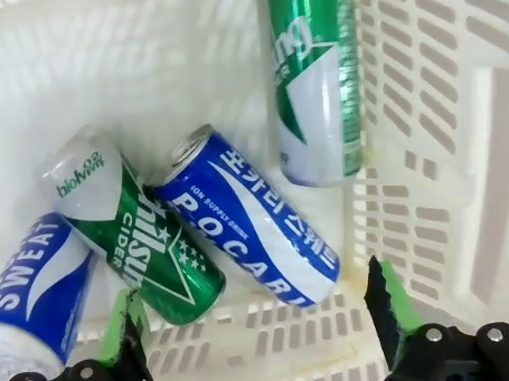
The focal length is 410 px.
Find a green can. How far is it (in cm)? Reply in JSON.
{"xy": [318, 66], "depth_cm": 21.6}
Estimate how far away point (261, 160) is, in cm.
27.6
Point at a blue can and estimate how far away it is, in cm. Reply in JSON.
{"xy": [252, 219], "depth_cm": 23.3}
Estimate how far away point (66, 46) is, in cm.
23.2
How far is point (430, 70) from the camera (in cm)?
17.3
